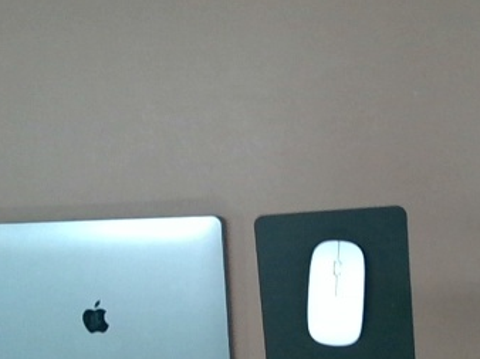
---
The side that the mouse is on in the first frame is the right.
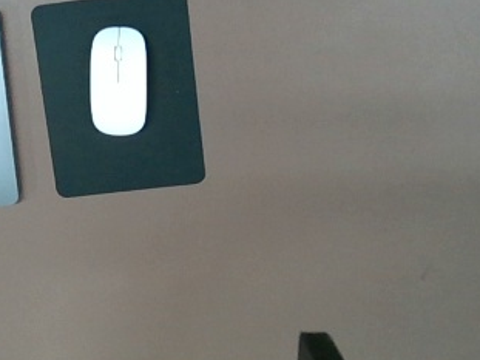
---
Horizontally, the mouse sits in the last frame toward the left.
